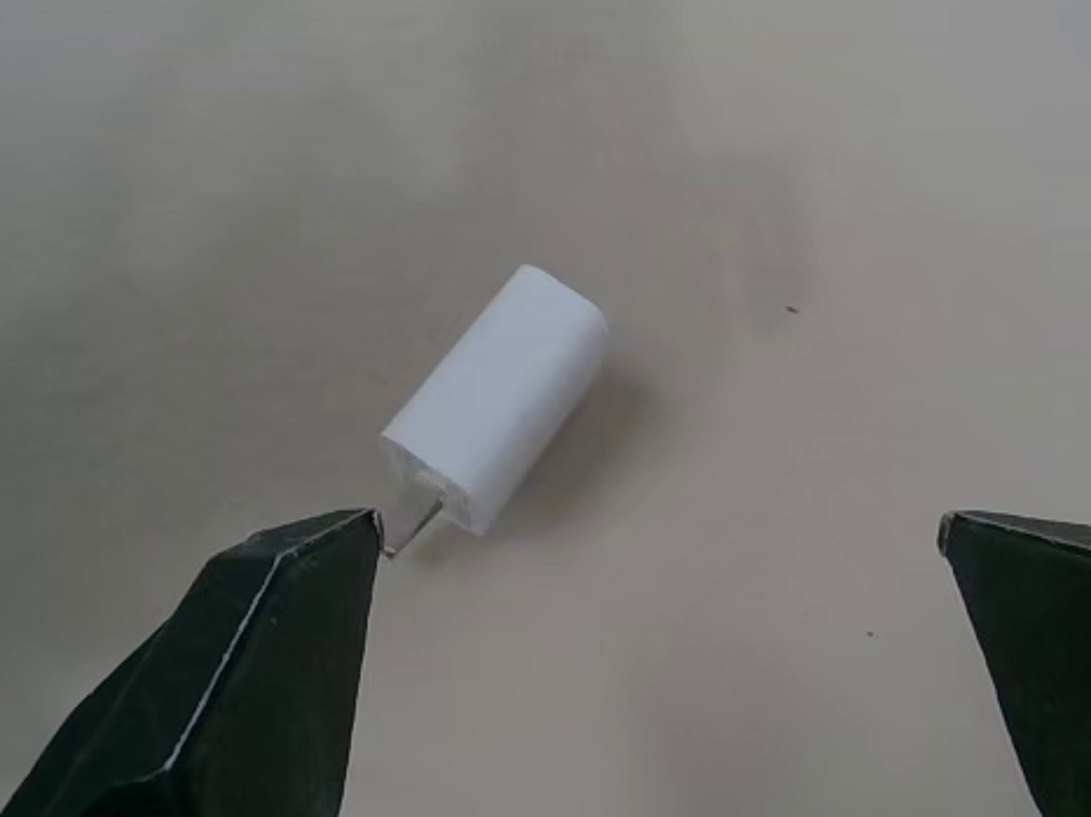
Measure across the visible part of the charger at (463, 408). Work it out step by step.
Real span ≈ 2.7 cm
Edges: (424, 379), (535, 462)
Apparent span = sqrt((535 - 424)^2 + (462 - 379)^2) = 139 px
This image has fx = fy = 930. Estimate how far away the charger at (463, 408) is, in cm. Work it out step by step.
Distance = focal length * real span / apparent span = 930 * 2.7 / 139 = 18.1 cm
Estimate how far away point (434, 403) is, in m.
0.18
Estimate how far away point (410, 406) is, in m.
0.18
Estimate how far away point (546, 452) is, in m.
0.21
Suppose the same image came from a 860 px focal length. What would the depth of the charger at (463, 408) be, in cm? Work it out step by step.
Distance = focal length * real span / apparent span = 860 * 2.7 / 139 = 16.7 cm
